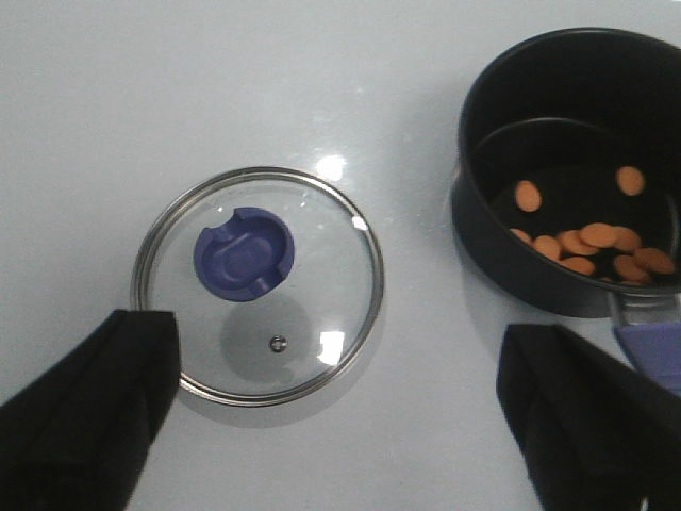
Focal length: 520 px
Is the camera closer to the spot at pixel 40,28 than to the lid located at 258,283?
No.
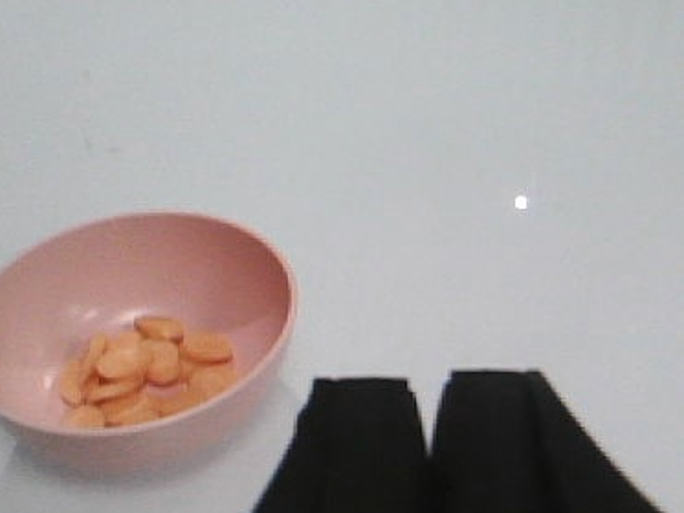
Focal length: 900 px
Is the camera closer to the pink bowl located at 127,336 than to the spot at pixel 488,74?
Yes.
